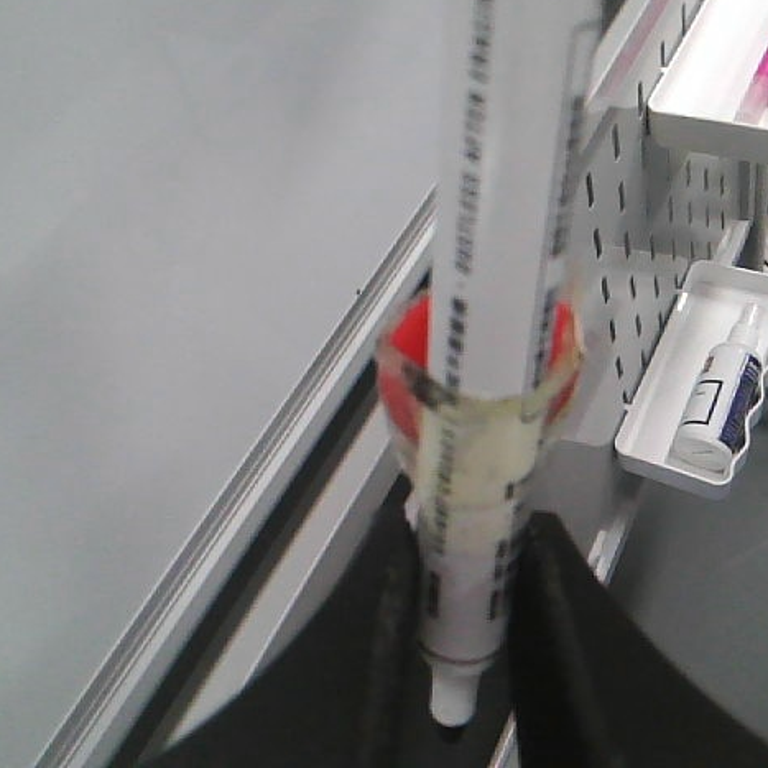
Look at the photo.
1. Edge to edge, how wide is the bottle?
4.4 centimetres
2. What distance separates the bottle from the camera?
57.0 centimetres
